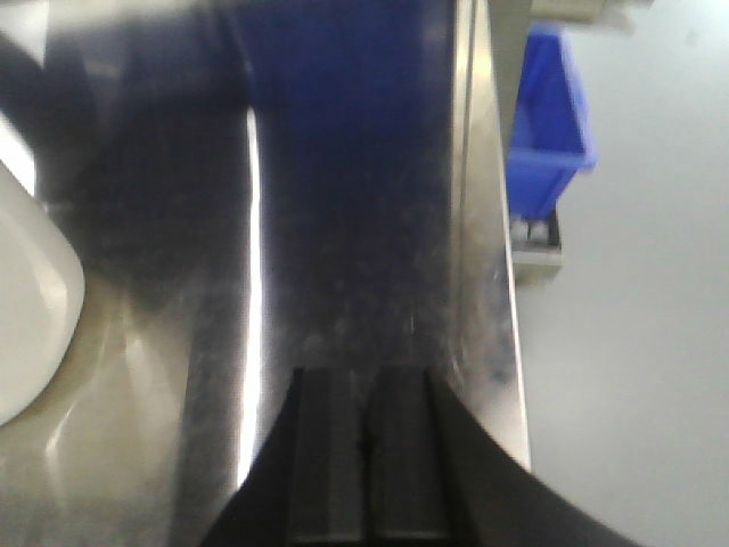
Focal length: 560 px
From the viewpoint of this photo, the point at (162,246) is 13.2 inches away.
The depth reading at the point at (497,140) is 13.9 inches.
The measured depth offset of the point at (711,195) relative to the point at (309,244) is 38.7 inches.
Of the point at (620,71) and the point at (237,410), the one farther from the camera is the point at (620,71).
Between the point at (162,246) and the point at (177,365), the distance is 3.2 inches.
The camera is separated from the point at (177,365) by 11.3 inches.
